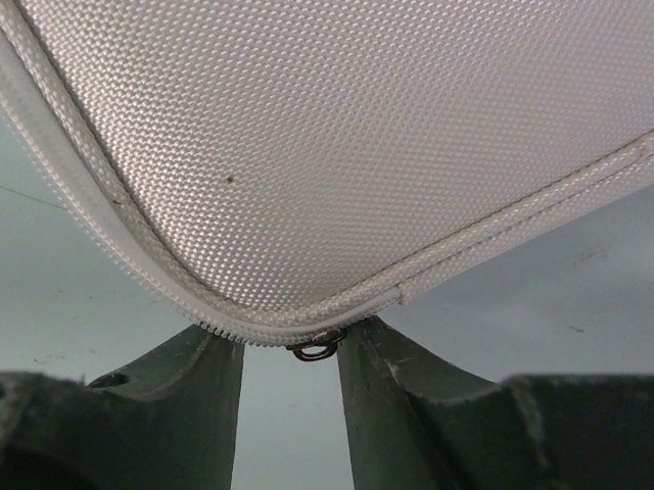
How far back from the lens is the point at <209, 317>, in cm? 9.9 centimetres
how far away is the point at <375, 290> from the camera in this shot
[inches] 4.1 inches
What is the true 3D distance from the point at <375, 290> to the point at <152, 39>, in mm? 72 millimetres
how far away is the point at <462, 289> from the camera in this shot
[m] 0.219 metres
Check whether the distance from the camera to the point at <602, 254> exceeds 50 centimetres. No
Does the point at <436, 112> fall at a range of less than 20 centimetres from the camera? Yes
